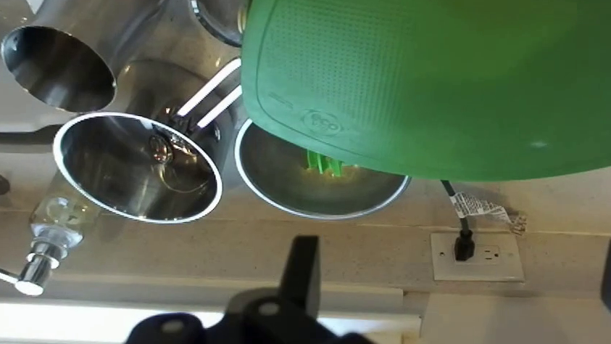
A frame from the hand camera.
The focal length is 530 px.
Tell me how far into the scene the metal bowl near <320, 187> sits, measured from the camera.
about 67.6 centimeters
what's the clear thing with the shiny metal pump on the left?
it looks like a soap dispenser.
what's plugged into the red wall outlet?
the outlet is actually white, and it has a black plug in it.
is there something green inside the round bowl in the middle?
yes, there is
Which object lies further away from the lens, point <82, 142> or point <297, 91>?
point <82, 142>
